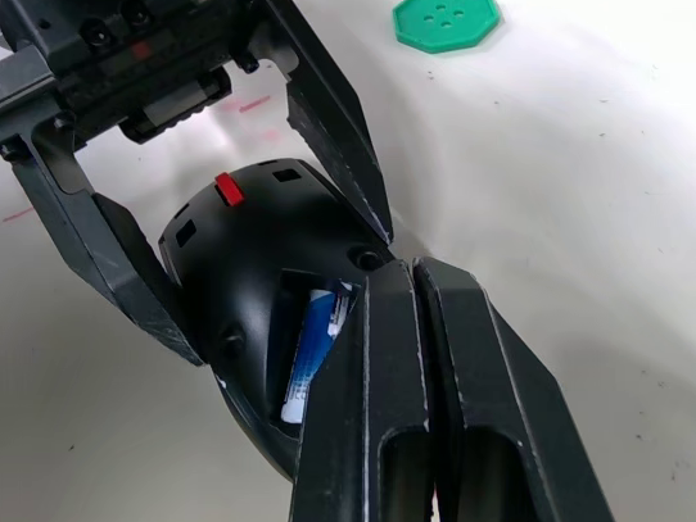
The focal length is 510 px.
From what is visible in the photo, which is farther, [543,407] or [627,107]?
[627,107]

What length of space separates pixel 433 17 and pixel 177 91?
12.4 centimetres

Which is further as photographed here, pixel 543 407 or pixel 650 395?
pixel 650 395

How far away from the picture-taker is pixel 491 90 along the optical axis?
19.3 cm

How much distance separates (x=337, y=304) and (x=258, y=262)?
24mm

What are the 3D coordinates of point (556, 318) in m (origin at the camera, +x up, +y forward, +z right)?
(-0.016, 0.140, 0.059)

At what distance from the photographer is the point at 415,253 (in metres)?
0.160

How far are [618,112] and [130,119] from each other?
17.0cm

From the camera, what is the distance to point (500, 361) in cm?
6.7

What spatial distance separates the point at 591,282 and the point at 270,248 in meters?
0.093

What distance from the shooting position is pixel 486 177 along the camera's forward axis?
0.560 feet

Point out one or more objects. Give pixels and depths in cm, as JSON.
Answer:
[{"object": "battery", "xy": [315, 348], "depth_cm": 12.5}]

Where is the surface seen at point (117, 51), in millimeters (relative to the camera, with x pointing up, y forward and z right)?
(52, 122, -58)

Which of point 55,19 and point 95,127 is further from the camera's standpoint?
point 95,127

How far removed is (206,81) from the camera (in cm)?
15.8

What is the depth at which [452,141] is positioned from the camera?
18.2 cm

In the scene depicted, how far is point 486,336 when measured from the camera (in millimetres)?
70

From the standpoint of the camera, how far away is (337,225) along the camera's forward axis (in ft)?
0.457
